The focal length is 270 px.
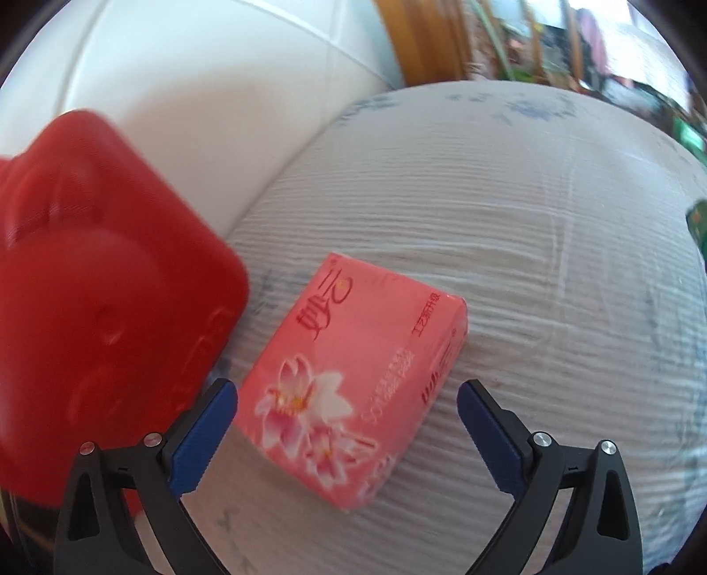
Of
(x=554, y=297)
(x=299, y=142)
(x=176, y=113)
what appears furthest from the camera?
(x=299, y=142)

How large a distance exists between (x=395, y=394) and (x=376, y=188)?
21.8 cm

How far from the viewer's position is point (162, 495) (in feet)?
0.136

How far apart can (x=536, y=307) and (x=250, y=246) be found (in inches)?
11.18

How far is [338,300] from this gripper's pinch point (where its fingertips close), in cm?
3.8

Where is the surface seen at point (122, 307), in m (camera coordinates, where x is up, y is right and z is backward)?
(-0.003, -0.127, -0.114)

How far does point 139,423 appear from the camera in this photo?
13.3cm

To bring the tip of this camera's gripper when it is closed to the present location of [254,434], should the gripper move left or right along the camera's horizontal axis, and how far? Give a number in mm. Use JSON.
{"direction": "left", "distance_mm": 47}

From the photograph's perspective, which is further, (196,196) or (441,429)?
(196,196)

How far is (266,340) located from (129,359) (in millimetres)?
114

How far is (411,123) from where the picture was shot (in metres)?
0.317

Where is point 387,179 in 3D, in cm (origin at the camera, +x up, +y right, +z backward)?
(12.9, 4.1, -26.5)

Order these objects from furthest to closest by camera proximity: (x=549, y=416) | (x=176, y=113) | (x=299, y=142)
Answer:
(x=299, y=142), (x=176, y=113), (x=549, y=416)

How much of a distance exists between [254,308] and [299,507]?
0.561 feet

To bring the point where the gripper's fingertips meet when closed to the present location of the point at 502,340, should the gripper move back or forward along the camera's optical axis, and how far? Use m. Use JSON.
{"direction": "forward", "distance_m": 0.019}

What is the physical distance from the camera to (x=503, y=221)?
0.622 feet

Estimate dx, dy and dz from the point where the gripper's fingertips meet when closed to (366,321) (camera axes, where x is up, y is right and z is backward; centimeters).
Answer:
(2.5, 0.9, -0.1)

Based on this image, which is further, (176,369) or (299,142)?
(299,142)

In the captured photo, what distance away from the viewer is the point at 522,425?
0.071m

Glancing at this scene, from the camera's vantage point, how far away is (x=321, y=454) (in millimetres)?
106

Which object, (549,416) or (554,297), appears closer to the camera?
(549,416)

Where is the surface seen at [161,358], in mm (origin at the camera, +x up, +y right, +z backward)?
(-37, -122, -145)

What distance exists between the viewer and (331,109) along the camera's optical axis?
1.344ft

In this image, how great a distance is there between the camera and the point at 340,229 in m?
0.249

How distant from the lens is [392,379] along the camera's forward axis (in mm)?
114

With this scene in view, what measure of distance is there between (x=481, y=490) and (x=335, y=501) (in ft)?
0.274

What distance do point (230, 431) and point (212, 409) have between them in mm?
124
